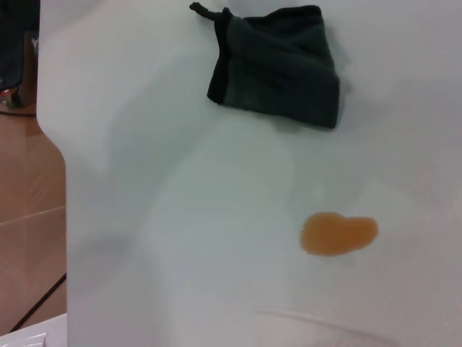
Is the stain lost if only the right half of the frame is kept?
no
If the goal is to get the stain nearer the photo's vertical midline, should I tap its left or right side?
right
